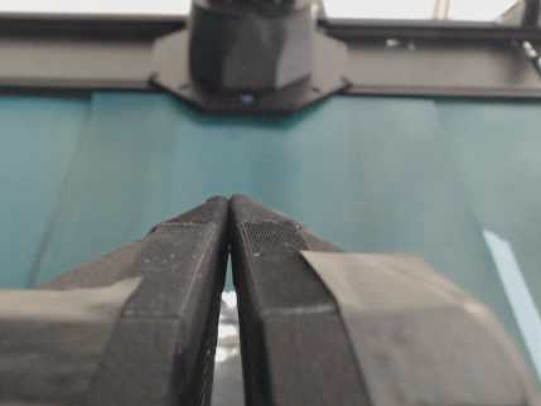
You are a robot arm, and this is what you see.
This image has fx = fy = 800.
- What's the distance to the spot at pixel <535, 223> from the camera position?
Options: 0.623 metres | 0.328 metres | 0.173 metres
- 0.623 metres
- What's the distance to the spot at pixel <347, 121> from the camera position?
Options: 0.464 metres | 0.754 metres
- 0.754 metres
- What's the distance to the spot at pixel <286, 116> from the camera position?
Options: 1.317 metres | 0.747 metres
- 0.747 metres
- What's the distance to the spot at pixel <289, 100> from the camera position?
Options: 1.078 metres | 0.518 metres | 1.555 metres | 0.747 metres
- 0.747 metres
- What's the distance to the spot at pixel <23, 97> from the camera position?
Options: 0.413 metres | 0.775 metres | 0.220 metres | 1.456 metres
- 0.775 metres
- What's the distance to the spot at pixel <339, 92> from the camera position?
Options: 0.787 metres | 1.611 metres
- 0.787 metres
